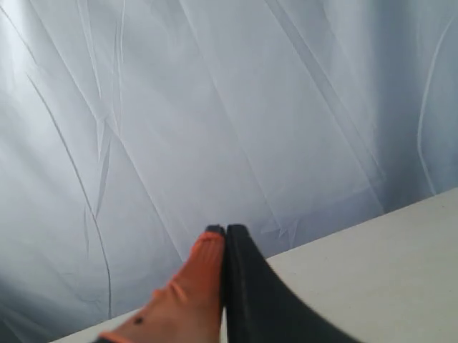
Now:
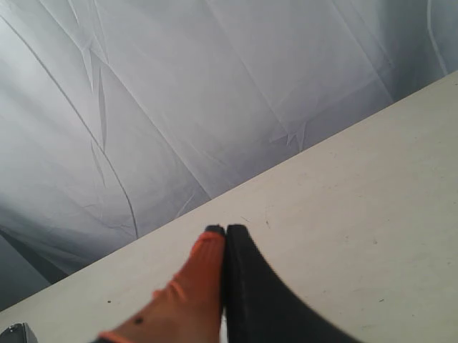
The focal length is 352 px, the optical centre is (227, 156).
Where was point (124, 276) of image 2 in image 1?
out of view
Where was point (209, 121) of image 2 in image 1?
[205, 204]
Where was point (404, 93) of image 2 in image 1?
[395, 205]
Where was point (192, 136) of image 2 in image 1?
[185, 216]
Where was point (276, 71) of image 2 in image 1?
[275, 166]
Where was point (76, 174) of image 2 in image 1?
[62, 238]
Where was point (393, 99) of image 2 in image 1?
[385, 211]
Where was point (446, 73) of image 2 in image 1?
[434, 193]
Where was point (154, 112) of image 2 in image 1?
[153, 187]
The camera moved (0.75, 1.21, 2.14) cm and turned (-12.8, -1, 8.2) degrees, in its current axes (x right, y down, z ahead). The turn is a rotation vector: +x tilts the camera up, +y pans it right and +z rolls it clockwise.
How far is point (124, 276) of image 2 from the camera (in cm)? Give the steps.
In image 1: out of view, so can't triangulate
Estimated depth ≈ 66.7 cm
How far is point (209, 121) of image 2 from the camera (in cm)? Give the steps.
In image 1: (205, 204)
Lens distortion: small
Corrected for the turn = (205, 204) rotated by (12.8, 1, -8.2) degrees = (213, 127)
Disparity in y = 127 - 121 = 6 px, too small to triangulate
Estimated depth ≈ 80.9 cm
